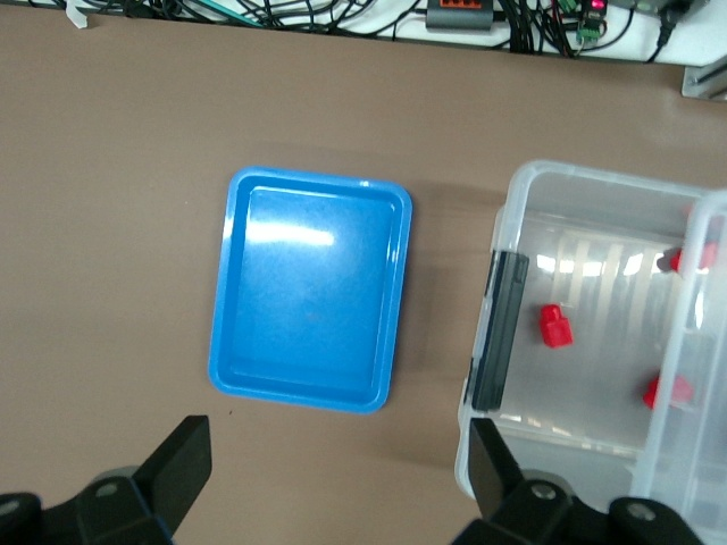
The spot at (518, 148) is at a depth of 25 inches.
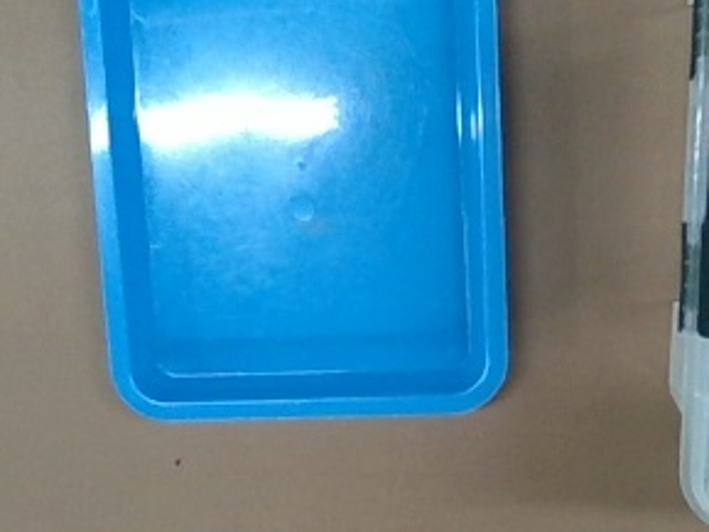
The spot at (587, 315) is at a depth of 25 inches.
